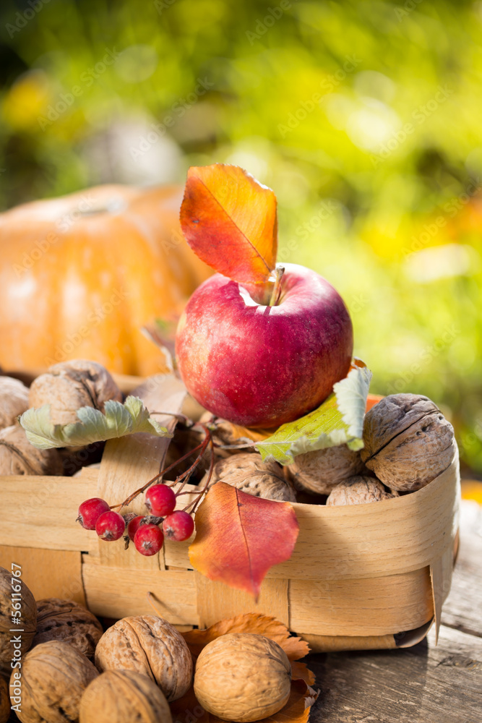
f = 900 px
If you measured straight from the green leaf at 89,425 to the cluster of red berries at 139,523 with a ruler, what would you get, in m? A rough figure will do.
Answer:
0.04 m
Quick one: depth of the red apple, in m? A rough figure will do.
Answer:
0.35 m
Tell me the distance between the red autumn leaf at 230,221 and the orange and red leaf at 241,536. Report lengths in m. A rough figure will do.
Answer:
0.12 m
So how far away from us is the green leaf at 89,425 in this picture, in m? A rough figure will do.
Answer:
0.34 m
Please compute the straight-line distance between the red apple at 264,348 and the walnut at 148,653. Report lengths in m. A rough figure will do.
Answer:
0.12 m
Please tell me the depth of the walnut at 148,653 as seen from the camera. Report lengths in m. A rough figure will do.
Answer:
0.32 m
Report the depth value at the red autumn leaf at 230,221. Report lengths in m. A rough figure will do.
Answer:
0.36 m
